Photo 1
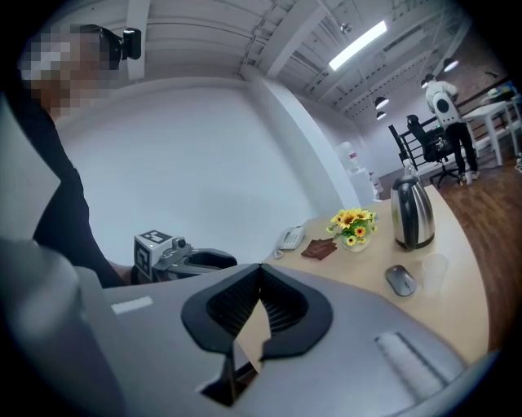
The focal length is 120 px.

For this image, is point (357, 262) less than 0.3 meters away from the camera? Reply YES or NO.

NO

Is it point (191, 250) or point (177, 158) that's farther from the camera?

Point (177, 158)

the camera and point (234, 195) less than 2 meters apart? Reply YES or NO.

YES

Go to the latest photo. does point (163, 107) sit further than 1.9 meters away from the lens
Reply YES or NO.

NO

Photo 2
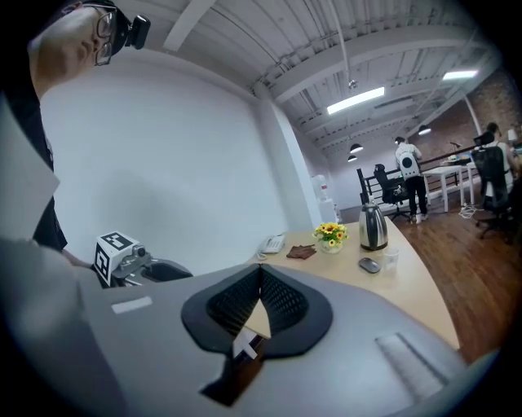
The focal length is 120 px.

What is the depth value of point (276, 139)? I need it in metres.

1.504 meters

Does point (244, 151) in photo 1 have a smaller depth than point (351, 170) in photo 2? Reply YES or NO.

YES

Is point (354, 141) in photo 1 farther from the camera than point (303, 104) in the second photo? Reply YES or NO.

YES

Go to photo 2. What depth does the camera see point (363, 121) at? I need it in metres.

3.168 meters

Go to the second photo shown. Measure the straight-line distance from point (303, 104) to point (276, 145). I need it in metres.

1.849 meters

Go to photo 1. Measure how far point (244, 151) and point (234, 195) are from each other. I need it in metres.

0.427 meters

